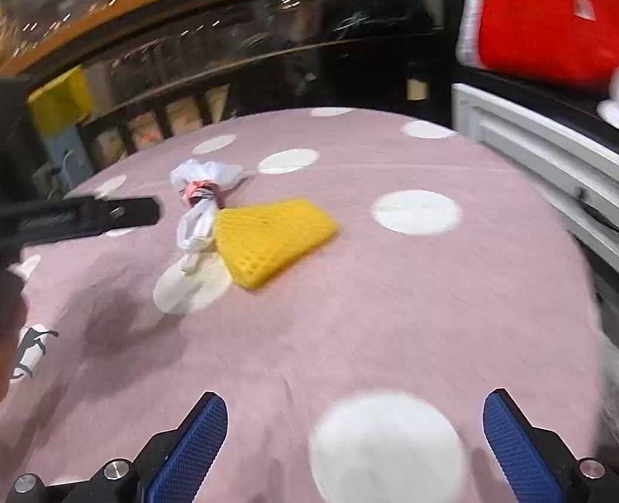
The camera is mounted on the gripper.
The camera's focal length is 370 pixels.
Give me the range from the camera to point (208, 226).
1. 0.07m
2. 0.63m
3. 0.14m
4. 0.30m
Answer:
4. 0.30m
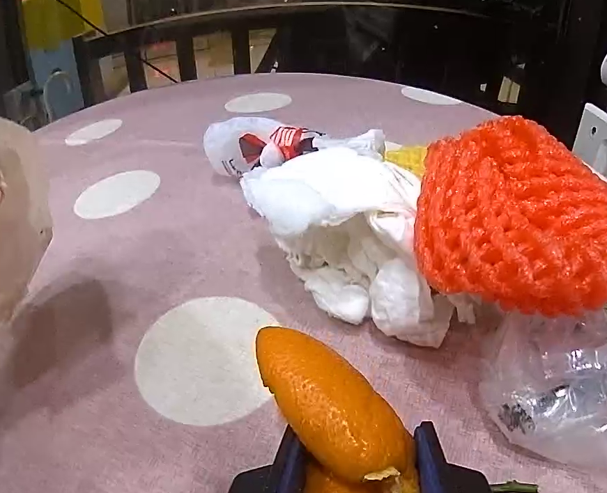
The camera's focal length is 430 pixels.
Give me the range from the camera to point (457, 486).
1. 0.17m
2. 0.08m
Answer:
2. 0.08m
